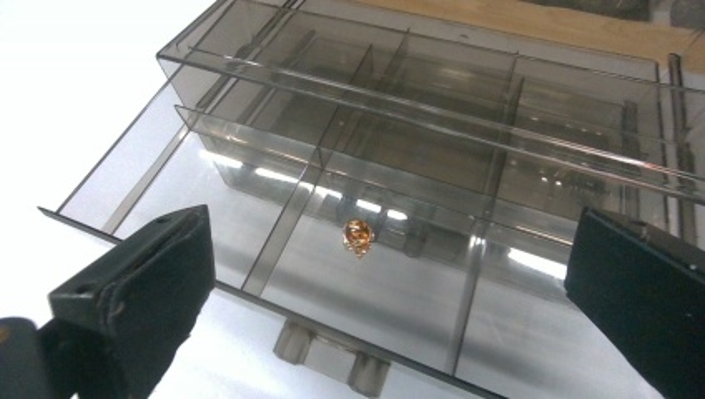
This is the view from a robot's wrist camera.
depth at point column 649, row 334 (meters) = 0.07
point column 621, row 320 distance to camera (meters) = 0.07
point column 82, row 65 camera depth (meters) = 0.32
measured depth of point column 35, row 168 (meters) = 0.26
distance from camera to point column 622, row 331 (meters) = 0.07
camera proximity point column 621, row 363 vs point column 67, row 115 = point column 621, row 363
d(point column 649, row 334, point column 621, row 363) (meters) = 0.15
